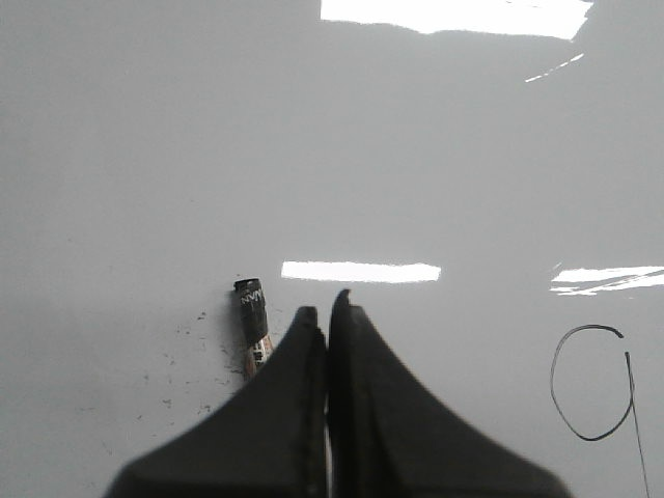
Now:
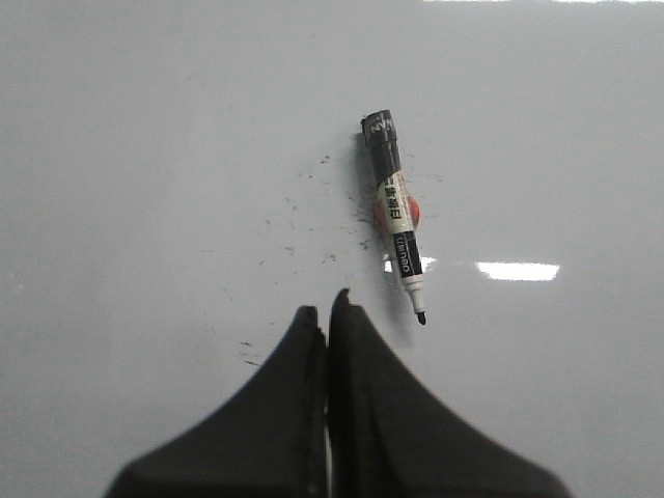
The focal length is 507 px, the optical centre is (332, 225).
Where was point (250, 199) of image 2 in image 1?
[129, 356]
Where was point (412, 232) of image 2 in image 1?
hidden
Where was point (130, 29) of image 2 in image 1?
[6, 189]
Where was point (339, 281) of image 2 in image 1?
hidden
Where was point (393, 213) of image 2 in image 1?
hidden
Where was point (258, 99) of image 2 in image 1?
[138, 259]
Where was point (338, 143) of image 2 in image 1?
[214, 300]
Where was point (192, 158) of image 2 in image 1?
[71, 317]
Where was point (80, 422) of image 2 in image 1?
out of view
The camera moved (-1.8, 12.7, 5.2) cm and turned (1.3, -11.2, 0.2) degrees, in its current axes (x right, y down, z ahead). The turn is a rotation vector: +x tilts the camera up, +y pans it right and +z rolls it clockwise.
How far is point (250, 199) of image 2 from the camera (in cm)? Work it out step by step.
In image 1: (129, 356)
Lens distortion: small
With the camera's turn undone = (129, 356) rotated by (-1.3, 11.2, -0.2) degrees = (237, 361)
Disparity in y = 361 - 199 = 162 px
Pixels from centre = 361 - 225 = 136 px
Depth = (focal length × move down - pixels from centre × move ahead) / disparity = (507 × 12.7 - 136 × 5.2) / 162 = (6438.9 - 707.2) / 162 = 5731.7 / 162 = 35.4 cm
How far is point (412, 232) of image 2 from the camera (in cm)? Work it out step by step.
In image 1: hidden, so can't triangulate
Depth ≈ 32.4 cm
